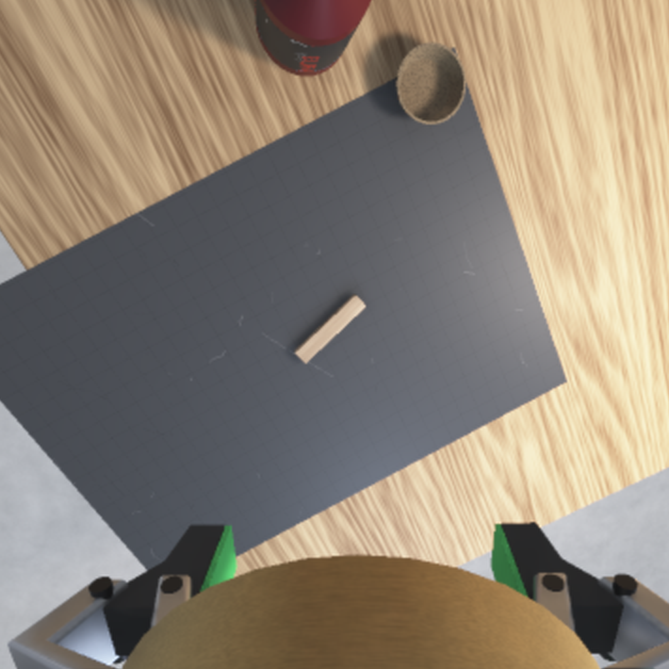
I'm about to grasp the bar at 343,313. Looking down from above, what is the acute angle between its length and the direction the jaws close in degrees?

41 deg

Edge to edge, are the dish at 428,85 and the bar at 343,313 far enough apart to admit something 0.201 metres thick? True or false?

false

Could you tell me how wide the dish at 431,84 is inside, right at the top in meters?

0.049 metres

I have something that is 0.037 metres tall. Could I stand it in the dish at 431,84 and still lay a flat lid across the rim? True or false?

false

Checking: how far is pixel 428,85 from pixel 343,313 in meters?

0.187 metres

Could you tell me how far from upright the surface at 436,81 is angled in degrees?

89 deg

